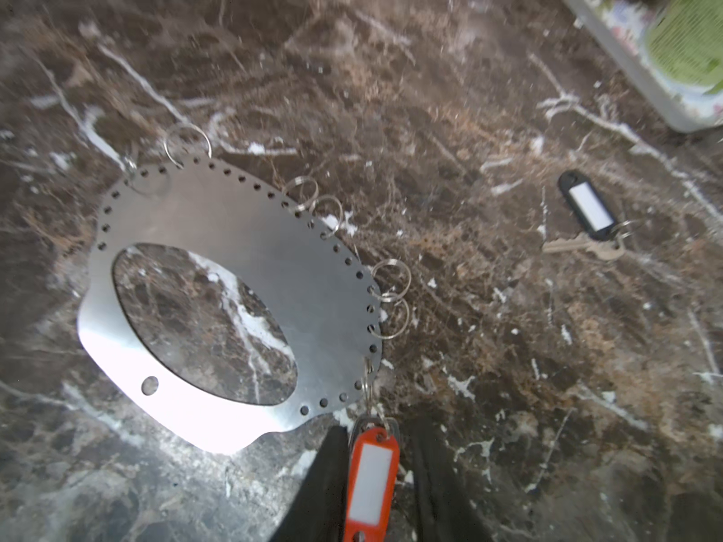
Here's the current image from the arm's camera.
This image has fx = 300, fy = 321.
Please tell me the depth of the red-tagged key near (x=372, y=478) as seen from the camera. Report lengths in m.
0.140

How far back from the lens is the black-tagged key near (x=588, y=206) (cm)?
18.2

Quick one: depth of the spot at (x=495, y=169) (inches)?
7.5

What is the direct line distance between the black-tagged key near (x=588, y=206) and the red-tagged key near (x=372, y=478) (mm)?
193

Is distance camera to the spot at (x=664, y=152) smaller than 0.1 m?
no

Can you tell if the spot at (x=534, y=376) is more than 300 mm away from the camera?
no

